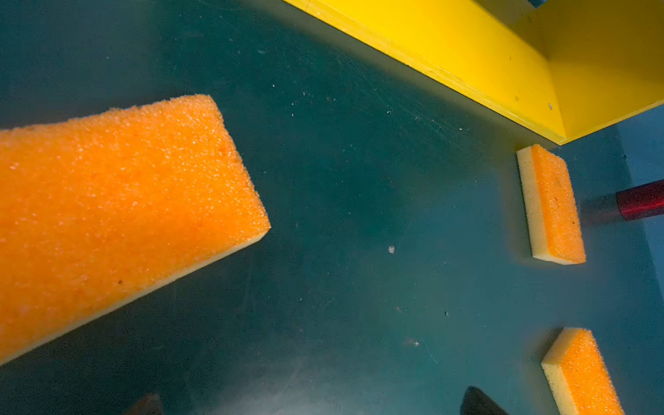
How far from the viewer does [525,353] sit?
270 millimetres

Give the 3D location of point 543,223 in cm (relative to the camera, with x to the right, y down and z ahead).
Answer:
(21.2, 1.6, 31.5)

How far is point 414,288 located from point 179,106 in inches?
7.06

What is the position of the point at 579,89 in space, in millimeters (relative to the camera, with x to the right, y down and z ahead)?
(309, -137, 409)

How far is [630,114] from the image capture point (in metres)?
0.371

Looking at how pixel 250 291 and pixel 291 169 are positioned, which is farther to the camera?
pixel 291 169

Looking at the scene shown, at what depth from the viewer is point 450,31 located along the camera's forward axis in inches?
12.00

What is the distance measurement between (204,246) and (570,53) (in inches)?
19.96

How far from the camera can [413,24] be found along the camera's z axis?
0.273m

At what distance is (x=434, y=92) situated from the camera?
0.945 feet

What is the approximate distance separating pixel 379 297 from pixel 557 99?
0.398 meters

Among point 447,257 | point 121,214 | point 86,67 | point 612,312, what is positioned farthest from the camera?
point 612,312

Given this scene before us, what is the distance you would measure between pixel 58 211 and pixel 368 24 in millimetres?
227

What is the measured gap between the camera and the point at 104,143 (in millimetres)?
112

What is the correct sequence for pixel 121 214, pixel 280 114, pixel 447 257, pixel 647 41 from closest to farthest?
pixel 121 214 → pixel 280 114 → pixel 447 257 → pixel 647 41

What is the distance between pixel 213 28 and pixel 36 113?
0.323 feet

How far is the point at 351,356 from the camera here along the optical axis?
6.72 inches

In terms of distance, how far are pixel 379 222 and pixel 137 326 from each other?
0.500ft

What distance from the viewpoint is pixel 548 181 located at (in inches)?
13.06

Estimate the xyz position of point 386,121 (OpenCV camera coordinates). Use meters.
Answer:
(0.042, -0.061, 0.241)

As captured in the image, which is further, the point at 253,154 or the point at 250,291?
the point at 253,154

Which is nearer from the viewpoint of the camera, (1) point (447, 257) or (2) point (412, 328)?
(2) point (412, 328)

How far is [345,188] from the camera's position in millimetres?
200
